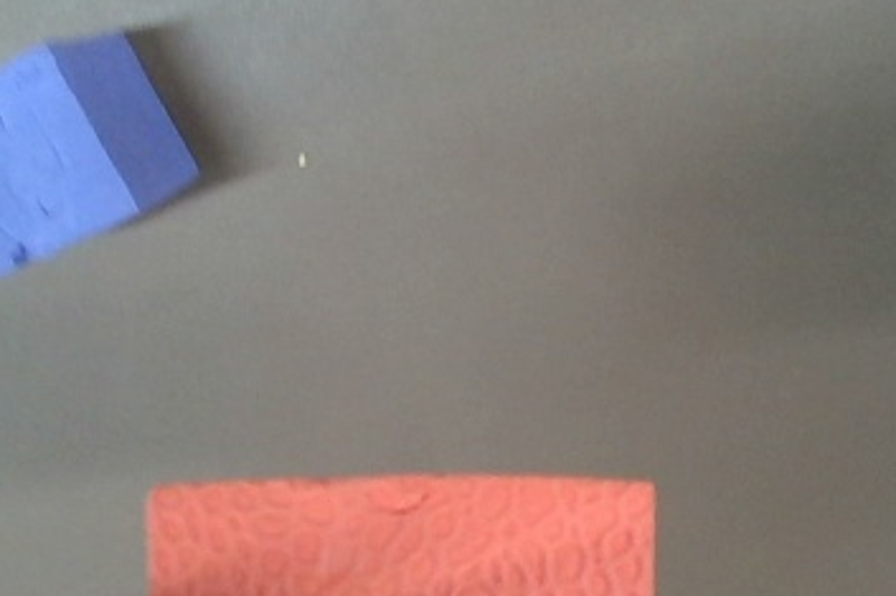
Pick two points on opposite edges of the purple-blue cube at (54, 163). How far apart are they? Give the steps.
Physical size ≈ 5.9 cm
Edges: (2, 64), (92, 234)
Apparent size = √((92 - 2)² + (234 - 64)²) = 192 px
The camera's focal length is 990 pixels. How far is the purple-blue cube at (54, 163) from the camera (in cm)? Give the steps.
Distance from the camera = focal length × physical size / apparent size = 990 × 5.9 / 192 = 30.4 cm
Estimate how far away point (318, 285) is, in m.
0.387
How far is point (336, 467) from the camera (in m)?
0.417
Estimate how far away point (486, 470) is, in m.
0.411
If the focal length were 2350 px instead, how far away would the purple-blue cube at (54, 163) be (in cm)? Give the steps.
Distance from the camera = focal length × physical size / apparent size = 2350 × 5.9 / 192 = 72.2 cm
